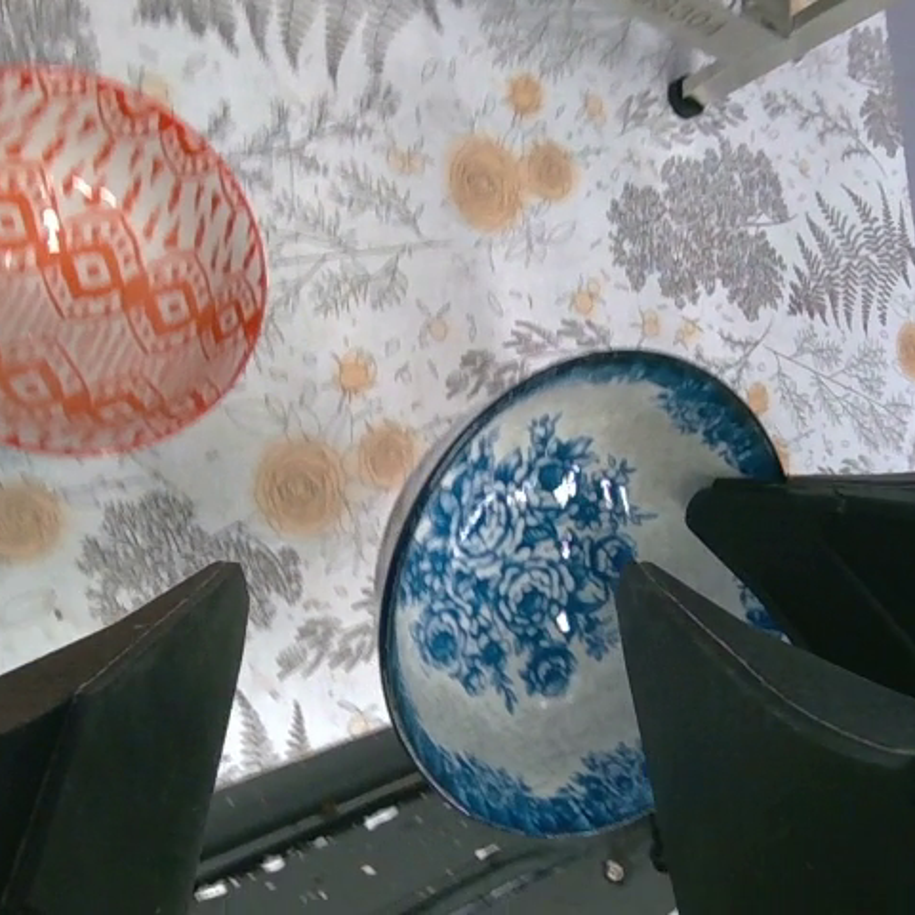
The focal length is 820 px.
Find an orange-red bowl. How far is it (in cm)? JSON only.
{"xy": [54, 256], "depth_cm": 28.4}
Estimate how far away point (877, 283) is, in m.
0.556
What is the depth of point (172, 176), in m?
0.277
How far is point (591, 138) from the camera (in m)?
0.428
